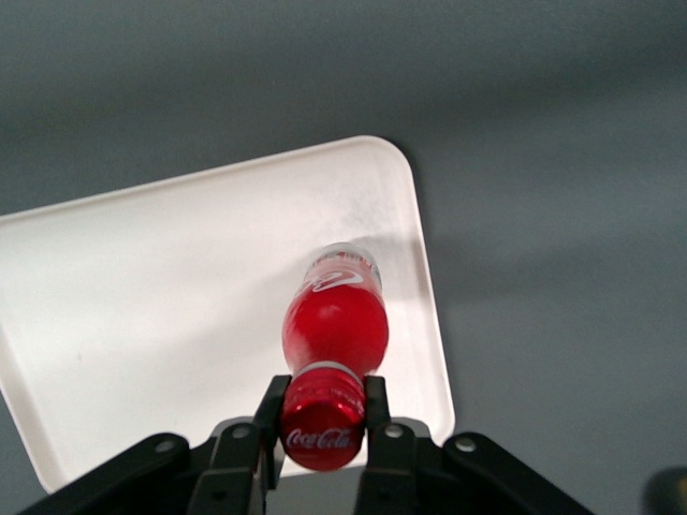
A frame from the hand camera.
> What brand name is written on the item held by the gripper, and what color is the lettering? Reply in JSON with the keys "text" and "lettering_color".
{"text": "Coca-Cola", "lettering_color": "white"}
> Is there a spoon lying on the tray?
No, there is no spoon on the tray.
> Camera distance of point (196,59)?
29.7cm.
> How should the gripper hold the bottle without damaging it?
Grip it by the cap end just firmly enough to stop it slipping, and avoid squeezing hard or twisting the cap.
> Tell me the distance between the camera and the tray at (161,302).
33.9cm.
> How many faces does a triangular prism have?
A triangular prism has five faces: two triangles and three quadrilaterals.
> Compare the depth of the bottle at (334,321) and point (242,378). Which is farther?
Point (242,378).
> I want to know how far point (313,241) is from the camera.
32.3cm.
